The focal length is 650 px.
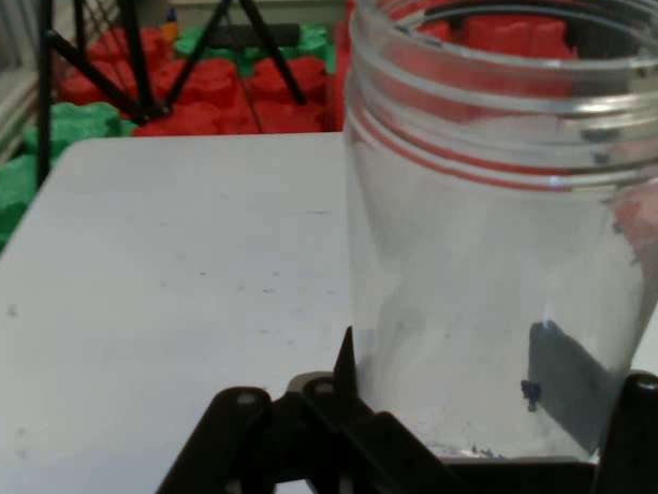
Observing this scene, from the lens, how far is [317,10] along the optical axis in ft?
4.082

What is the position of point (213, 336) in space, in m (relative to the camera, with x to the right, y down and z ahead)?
(-0.093, 0.072, 0.525)

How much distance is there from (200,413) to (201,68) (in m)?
0.737

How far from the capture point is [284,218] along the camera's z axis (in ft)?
2.134

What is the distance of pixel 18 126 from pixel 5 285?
425 millimetres

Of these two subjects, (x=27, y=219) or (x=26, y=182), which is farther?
(x=26, y=182)

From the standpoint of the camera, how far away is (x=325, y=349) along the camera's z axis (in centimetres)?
50.9

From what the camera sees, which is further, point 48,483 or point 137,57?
point 137,57

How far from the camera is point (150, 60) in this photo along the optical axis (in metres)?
1.120

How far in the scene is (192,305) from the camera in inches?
21.85

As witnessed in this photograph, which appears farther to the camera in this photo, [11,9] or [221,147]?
[11,9]

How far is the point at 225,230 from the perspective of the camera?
63.8cm

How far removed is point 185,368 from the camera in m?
0.500

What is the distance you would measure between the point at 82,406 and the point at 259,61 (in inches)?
31.08

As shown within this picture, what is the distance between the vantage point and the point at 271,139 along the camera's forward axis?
2.555 feet

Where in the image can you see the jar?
(505, 253)

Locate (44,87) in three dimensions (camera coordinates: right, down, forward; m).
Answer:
(-0.319, -0.179, 0.735)

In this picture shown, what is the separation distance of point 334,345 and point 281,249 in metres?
0.133
